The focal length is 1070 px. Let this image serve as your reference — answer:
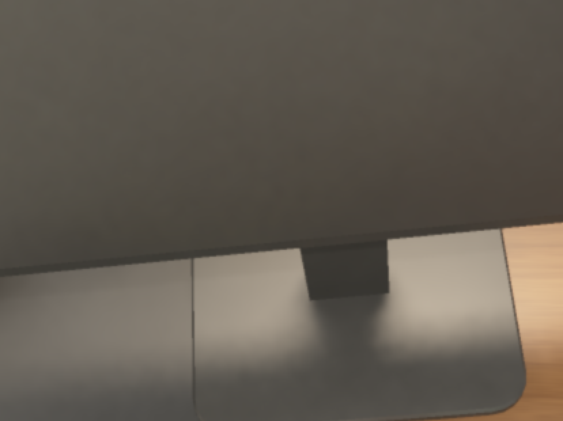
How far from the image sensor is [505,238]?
756mm

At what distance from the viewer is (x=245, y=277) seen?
749 mm

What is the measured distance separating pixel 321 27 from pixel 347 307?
28.9 centimetres

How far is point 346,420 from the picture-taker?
27.06 inches

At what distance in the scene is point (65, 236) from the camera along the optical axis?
62.6 cm

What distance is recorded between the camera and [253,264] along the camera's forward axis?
0.754 m

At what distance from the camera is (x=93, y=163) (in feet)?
1.847

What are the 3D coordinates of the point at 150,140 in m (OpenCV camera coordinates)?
(-0.067, -0.036, 0.548)

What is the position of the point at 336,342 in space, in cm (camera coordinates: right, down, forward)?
(3.7, 8.9, 71.6)

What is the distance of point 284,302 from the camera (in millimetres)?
736

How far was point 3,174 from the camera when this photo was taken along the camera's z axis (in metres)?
0.567

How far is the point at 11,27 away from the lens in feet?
1.547

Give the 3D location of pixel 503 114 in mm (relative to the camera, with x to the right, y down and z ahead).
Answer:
(112, -48, 544)
